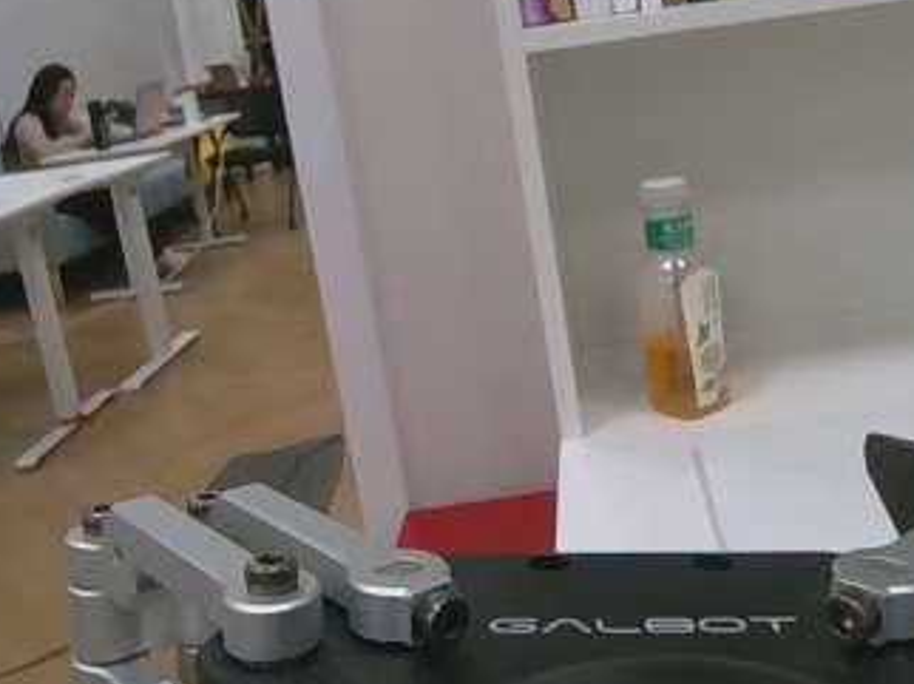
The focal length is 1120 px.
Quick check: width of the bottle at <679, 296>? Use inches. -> Roughly 2.4 in.
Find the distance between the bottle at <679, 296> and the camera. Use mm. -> Roughly 929 mm.
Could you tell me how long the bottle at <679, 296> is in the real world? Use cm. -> Roughly 20.6 cm.
